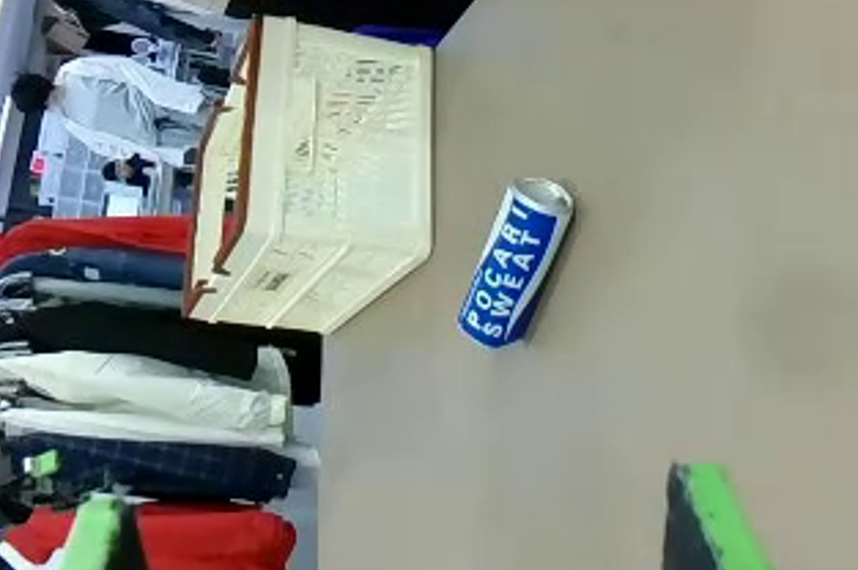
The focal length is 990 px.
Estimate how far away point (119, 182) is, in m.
6.171
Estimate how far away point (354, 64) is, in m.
1.063
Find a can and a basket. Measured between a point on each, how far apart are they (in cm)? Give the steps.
Can: pixel (533, 217), depth ≈ 73.5 cm
Basket: pixel (313, 171), depth ≈ 99.8 cm
Offset across the image ≈ 19.8 cm
Depth offset = 99.8 - 73.5 = 26.3 cm
Distance = √(offset across the image² + depth offset²) = √(19.8² + 26.3²) = 32.9 cm
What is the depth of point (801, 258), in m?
0.500
